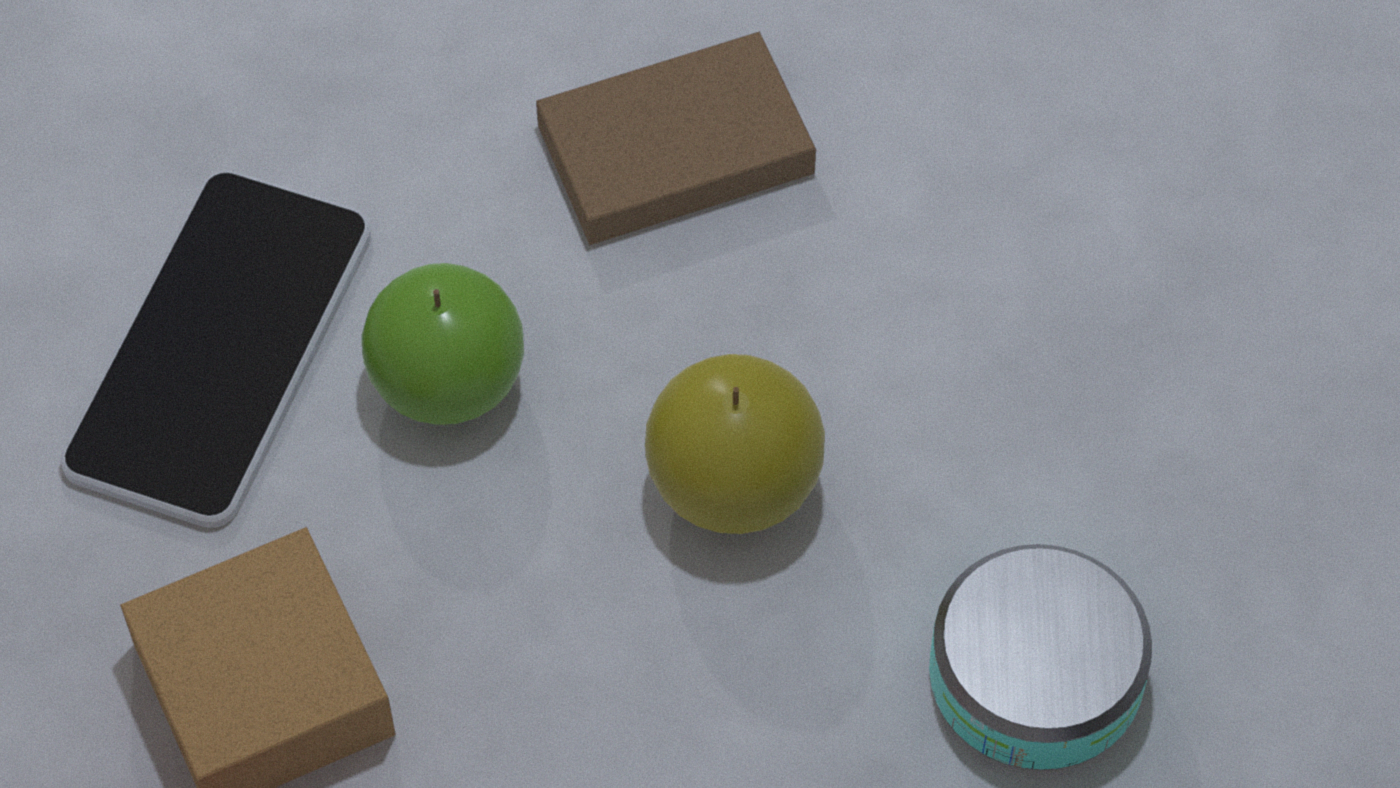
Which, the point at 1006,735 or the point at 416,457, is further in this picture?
the point at 416,457

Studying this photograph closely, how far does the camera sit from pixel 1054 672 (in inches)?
49.86

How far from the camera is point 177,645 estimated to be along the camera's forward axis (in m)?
1.271

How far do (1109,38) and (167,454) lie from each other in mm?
454

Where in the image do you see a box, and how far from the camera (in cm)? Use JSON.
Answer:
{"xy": [259, 667], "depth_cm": 126.6}

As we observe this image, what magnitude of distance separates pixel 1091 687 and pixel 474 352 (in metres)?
0.278

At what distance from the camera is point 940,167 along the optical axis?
4.676 ft

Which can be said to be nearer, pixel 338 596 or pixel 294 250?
pixel 338 596

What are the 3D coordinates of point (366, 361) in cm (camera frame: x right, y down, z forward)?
(-13.5, -1.3, 133.4)

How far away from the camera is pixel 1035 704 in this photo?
1260 mm

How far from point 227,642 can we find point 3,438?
157 millimetres

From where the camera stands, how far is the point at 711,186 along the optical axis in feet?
4.595

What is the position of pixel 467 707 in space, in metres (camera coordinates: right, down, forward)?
(-0.092, 0.124, 1.297)

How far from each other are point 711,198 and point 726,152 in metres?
0.021

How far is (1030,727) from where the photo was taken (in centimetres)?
125.5

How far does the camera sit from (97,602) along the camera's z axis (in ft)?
4.332

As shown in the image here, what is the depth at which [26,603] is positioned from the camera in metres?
1.320

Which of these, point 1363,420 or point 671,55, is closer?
point 1363,420

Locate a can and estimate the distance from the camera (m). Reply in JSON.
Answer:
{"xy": [1040, 656], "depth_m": 1.270}
